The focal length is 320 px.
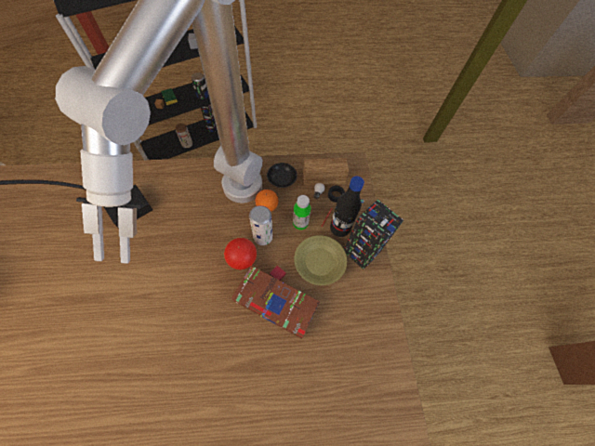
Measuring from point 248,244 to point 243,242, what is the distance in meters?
0.01

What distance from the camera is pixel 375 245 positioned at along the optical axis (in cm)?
72.3

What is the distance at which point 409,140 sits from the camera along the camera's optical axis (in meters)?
2.04

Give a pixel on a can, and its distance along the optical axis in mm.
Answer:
(261, 225), 760 mm

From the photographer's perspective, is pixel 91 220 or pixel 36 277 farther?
pixel 36 277

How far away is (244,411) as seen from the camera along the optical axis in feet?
2.28

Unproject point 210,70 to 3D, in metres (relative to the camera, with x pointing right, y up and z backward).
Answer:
(-0.156, 0.274, -0.570)

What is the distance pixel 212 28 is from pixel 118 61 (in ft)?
0.50

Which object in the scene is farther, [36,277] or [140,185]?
[140,185]

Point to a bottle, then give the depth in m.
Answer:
[347, 208], 0.764 m

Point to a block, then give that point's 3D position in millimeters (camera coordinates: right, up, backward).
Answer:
(325, 171), at (82, 149, -916)

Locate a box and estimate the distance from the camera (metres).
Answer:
(371, 233), 0.701 metres

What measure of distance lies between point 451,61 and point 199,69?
1876mm

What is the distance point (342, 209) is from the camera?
773mm

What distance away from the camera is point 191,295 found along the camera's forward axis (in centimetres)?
80.3

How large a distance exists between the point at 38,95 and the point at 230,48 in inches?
89.06

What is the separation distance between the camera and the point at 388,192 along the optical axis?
6.072 feet

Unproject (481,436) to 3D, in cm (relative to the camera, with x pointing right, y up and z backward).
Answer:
(76.4, -88.8, -132.3)

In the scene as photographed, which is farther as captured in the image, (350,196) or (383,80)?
(383,80)

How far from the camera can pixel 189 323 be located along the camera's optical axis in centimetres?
77.3

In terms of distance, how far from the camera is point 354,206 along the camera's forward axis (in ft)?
2.49
